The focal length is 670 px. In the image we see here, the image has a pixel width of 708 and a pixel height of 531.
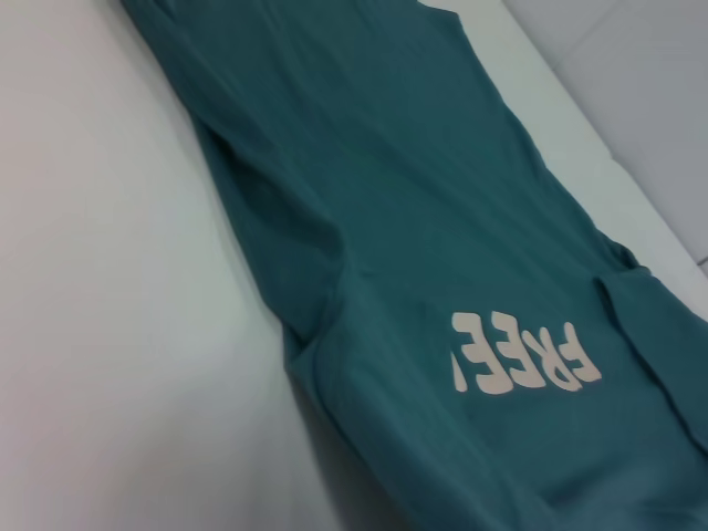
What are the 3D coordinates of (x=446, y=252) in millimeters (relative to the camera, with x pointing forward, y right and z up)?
(450, 66, 11)

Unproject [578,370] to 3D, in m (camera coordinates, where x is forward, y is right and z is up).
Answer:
(0.470, 0.160, -0.070)

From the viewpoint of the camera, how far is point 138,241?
0.293 m

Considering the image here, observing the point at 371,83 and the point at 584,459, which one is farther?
the point at 371,83

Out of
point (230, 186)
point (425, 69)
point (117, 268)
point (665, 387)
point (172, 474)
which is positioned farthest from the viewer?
point (425, 69)

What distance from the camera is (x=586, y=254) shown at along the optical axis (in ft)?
1.999

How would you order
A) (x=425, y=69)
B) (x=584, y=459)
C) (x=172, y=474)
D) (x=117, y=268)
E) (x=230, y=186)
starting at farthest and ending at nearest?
1. (x=425, y=69)
2. (x=584, y=459)
3. (x=230, y=186)
4. (x=117, y=268)
5. (x=172, y=474)

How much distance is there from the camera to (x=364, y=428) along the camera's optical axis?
26.9 centimetres

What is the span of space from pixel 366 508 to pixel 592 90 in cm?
90.4

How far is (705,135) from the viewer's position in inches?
35.86

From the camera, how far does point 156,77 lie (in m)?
0.374

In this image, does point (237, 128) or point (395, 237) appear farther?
point (395, 237)

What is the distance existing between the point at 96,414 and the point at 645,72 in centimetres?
95.6

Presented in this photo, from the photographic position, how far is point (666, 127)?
946 mm

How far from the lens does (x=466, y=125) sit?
0.644 meters

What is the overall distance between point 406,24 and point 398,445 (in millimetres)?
563

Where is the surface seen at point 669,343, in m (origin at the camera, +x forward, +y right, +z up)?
(0.564, 0.267, -0.061)

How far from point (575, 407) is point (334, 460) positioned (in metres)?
0.210

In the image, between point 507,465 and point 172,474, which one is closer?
point 172,474

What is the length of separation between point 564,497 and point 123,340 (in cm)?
24.6

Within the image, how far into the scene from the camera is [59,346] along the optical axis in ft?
0.789

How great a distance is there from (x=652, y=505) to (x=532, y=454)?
0.345 feet

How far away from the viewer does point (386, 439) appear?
265 mm
